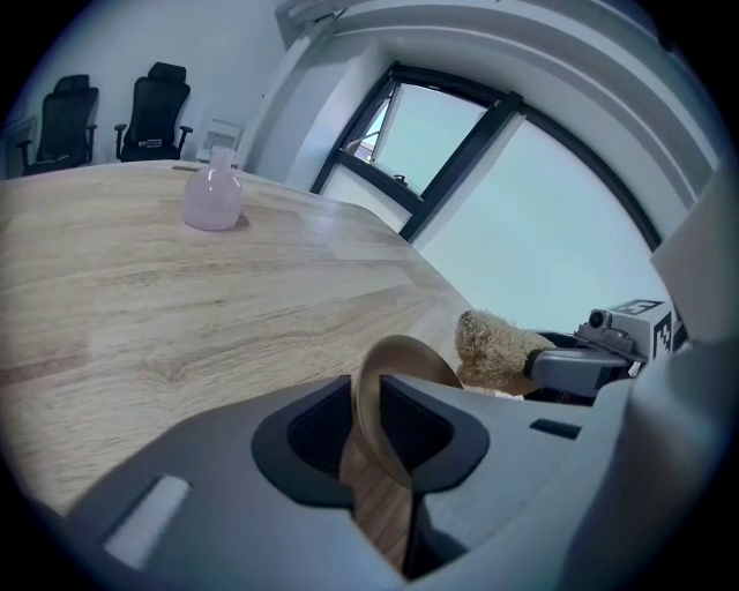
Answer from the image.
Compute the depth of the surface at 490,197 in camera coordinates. 29.5 in.
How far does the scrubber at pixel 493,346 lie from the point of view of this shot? 3.9 in.
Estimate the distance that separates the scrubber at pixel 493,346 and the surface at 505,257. 37.4 in.
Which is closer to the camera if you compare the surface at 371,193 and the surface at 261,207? The surface at 261,207.
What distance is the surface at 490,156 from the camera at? 27.0 in.
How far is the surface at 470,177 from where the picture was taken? 30.6 in.
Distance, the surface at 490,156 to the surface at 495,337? 44.4 in.
